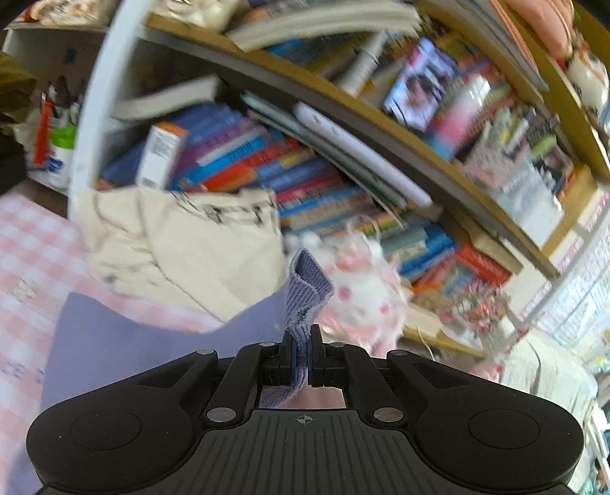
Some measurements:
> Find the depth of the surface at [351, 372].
8.2 centimetres
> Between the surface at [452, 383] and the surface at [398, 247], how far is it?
45.7 centimetres
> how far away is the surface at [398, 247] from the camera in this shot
50.6 centimetres
